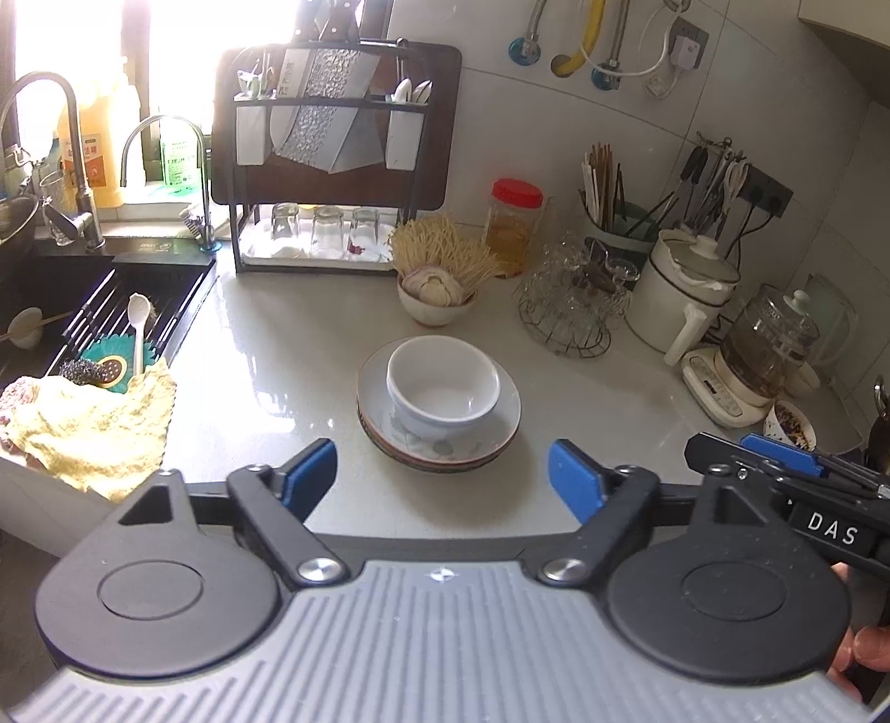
Prompt: To get to the red-lidded jar seen at (514, 209) in this view, which way must the white pot seen at (675, 305) slide, left or right?
Response: left

Prompt: Along the camera's axes, how far is it from the white ceramic bowl seen at (443, 385) to the white pot seen at (675, 305) in each of left/right, up/down and forward/back? Report lengths in inches. Count right and up and forward as positive.
Response: 15.7, 4.6, 5.8

Prompt: relative to the red-lidded jar seen at (514, 209), is the white ceramic bowl seen at (443, 385) down or up in the photo
Response: down

